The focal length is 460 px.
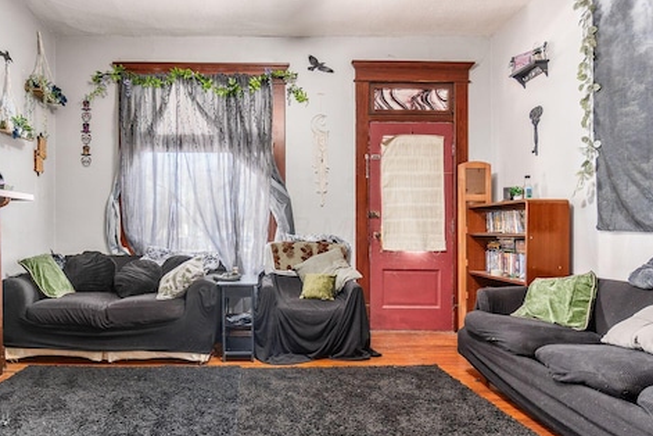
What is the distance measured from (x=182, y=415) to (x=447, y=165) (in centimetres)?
349

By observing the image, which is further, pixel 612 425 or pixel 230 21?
pixel 230 21

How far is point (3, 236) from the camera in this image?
3490mm

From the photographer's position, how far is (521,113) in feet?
14.0

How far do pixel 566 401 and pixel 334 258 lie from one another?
228 cm

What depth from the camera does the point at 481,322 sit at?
294 cm

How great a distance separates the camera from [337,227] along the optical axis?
4.69 metres

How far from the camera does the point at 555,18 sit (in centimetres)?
377

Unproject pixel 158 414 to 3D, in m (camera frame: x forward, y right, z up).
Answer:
(2.39, -0.90, -1.05)

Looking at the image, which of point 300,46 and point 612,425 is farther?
point 300,46

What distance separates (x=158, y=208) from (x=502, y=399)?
3.36 metres

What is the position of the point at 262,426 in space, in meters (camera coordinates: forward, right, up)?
(2.27, -0.32, -1.05)

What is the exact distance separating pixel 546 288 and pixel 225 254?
2775 millimetres

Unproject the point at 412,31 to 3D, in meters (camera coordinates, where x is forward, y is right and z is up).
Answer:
(4.68, 0.85, 1.85)

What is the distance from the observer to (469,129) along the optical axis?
4.85m

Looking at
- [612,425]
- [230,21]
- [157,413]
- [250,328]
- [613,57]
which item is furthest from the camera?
[230,21]

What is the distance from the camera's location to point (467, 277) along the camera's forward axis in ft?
14.3

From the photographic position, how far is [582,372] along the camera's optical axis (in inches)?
81.8

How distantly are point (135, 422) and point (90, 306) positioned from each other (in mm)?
1339

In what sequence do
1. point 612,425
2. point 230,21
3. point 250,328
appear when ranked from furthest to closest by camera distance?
1. point 230,21
2. point 250,328
3. point 612,425

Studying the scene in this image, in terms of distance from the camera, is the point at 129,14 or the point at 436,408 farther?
the point at 129,14

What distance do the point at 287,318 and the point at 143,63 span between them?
9.67 feet

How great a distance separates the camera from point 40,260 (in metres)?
3.66
